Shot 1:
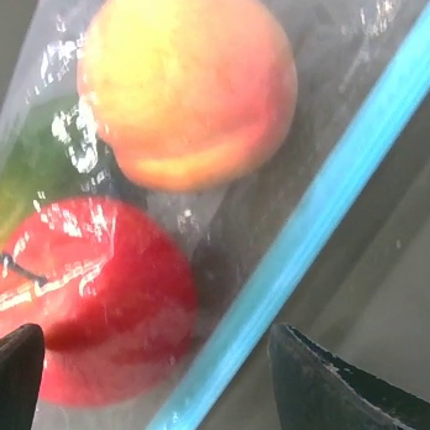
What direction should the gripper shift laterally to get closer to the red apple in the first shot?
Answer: left
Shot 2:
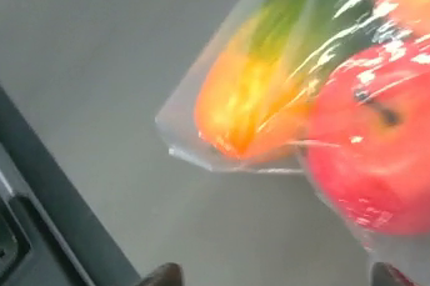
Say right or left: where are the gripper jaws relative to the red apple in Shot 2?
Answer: left
